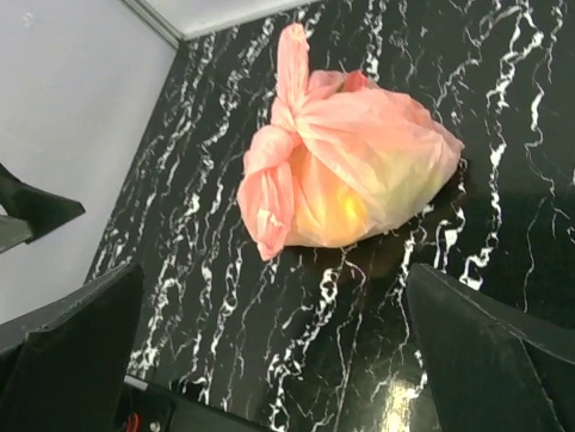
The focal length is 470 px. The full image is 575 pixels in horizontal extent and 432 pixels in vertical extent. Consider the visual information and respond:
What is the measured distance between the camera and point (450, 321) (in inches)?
4.47

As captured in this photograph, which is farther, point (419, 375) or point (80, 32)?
point (80, 32)

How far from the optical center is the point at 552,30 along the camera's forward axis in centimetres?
56.1

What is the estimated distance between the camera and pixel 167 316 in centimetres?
72.7

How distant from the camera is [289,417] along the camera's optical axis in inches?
21.55

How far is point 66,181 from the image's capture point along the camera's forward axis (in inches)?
36.08

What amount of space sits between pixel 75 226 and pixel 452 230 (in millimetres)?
739

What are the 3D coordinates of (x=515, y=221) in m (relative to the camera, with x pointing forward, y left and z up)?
(0.496, -0.242, -0.006)

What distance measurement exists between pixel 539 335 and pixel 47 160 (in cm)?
95.6

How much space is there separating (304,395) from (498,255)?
267 millimetres

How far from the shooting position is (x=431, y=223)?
0.547m

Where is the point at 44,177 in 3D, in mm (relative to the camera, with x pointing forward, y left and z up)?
(885, 467, 75)

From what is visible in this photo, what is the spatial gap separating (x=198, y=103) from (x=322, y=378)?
0.598 metres

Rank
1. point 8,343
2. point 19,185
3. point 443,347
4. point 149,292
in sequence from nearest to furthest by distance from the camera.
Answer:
1. point 8,343
2. point 443,347
3. point 19,185
4. point 149,292

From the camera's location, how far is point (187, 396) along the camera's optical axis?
0.640 metres

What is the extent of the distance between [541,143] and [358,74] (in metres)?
0.237

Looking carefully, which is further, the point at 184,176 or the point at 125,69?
the point at 125,69

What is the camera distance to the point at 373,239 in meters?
0.582

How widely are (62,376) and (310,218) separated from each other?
443 millimetres

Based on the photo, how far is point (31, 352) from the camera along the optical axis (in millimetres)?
82

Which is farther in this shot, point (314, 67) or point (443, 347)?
point (314, 67)

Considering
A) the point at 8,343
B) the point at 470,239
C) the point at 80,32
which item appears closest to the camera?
the point at 8,343

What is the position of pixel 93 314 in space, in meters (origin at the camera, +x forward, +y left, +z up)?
(0.109, 0.046, -0.023)
